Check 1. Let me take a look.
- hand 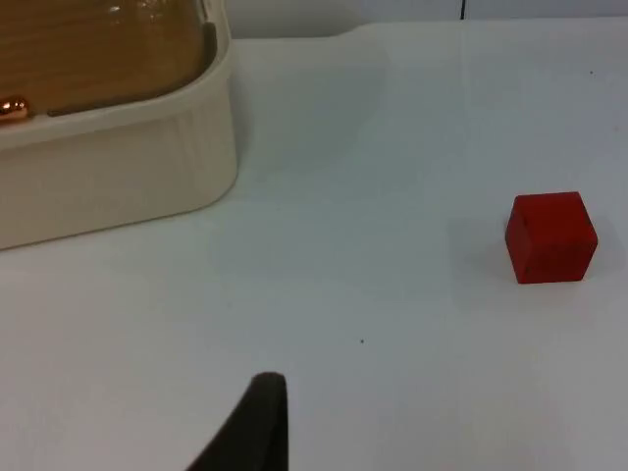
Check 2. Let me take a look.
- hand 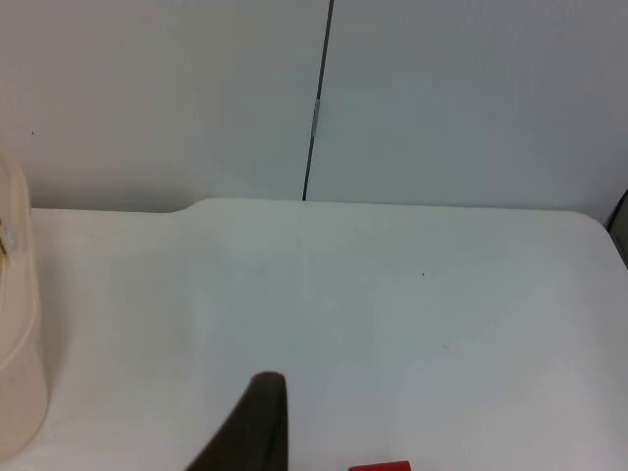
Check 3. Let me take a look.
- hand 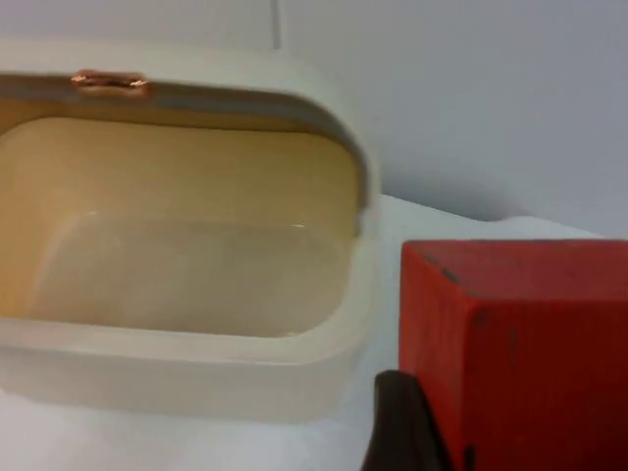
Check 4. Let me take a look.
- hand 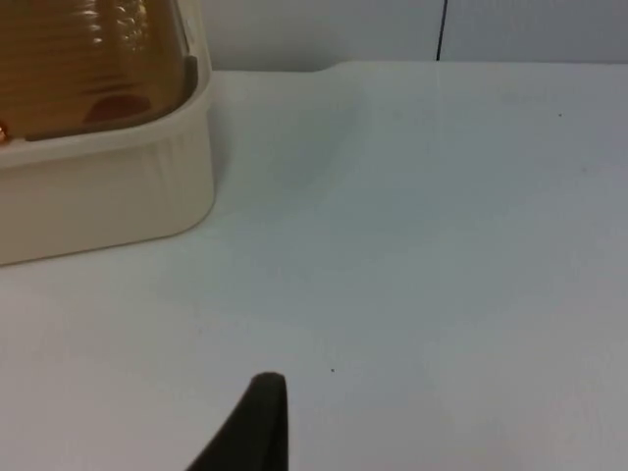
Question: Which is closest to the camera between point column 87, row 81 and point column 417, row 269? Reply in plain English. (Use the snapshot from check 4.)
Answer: Looks like point column 87, row 81.

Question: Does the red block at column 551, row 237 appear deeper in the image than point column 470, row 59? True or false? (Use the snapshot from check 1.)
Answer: false

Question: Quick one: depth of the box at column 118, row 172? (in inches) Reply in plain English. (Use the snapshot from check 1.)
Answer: The depth is 19.5 inches.

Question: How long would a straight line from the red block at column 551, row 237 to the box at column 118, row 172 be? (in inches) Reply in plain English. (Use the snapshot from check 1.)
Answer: My estimate is 13.6 inches.

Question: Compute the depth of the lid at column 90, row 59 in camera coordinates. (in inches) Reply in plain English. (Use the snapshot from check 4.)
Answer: Estimated at 17.8 inches.

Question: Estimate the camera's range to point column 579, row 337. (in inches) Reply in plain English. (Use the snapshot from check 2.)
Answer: About 25.5 inches.

